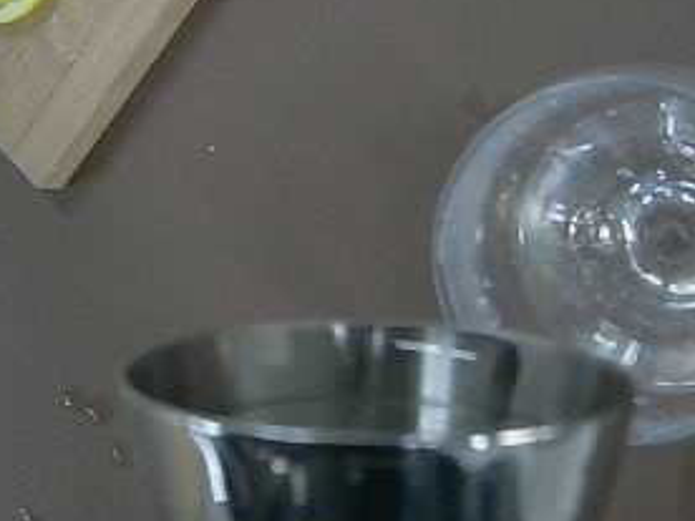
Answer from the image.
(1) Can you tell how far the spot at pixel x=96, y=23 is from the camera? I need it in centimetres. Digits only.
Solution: 44.6
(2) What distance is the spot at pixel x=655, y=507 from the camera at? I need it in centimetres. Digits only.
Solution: 39.9
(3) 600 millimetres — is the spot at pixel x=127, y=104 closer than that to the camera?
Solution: Yes
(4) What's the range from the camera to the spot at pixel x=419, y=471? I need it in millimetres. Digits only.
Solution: 180
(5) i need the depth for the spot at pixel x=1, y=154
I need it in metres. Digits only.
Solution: 0.487
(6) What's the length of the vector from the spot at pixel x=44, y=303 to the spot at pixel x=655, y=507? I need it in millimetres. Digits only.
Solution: 248
